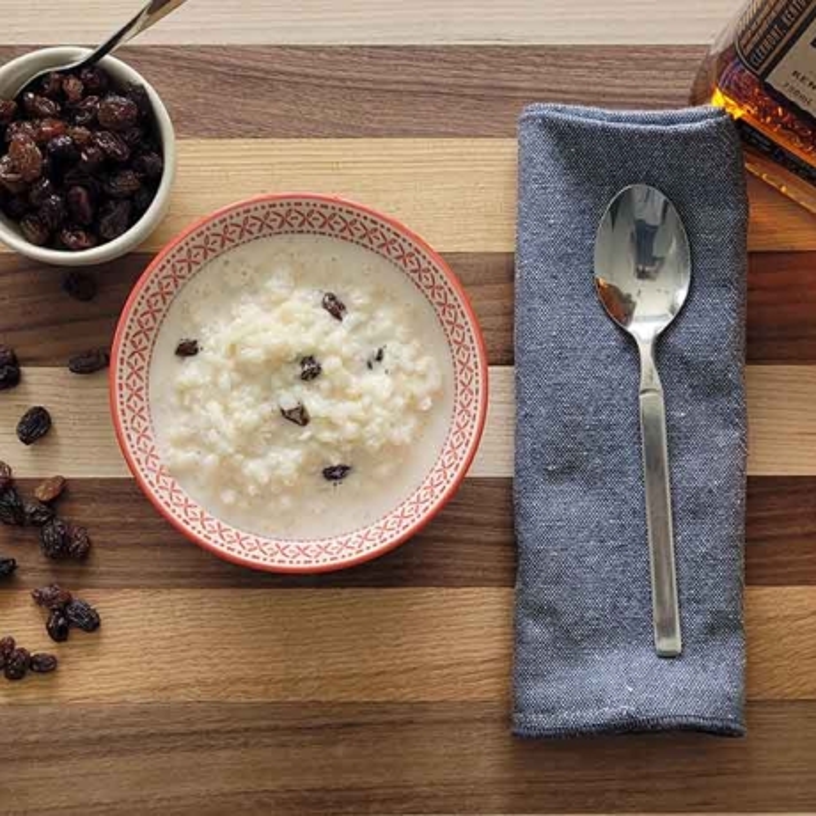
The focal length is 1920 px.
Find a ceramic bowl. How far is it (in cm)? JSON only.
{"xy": [220, 243], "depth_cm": 75.6}
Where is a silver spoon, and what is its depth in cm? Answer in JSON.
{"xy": [644, 316], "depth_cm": 77.5}
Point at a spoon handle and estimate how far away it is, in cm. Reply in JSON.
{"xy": [659, 508], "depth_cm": 77.2}
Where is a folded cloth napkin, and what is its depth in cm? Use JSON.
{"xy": [605, 430], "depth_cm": 77.6}
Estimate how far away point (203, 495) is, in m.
0.75
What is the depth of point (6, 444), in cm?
78.5
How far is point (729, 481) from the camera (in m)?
0.78
